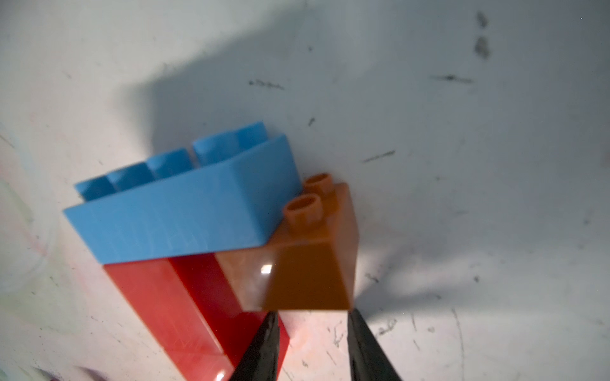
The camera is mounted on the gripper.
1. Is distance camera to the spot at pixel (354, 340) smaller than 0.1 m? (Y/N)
Y
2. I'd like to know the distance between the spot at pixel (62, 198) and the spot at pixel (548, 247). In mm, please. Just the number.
216
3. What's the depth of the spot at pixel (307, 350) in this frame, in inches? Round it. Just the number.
5
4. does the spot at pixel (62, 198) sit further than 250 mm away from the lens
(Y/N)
N
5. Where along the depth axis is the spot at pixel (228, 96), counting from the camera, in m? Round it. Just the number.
0.07
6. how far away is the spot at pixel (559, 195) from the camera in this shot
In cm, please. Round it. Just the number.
6
